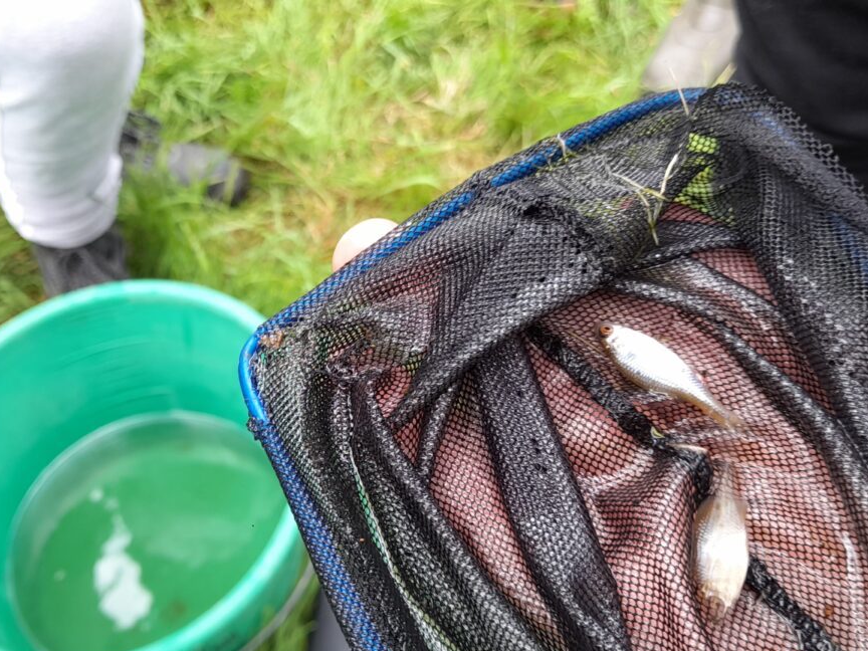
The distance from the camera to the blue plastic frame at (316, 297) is 37.3 cm.
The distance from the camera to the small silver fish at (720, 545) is 35.9 cm.
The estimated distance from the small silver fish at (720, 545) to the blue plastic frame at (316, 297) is 17.9 cm.
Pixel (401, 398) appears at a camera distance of 38.1 cm.
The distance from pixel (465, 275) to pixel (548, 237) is 3.6 cm.
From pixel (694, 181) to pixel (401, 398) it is 15.9 cm.
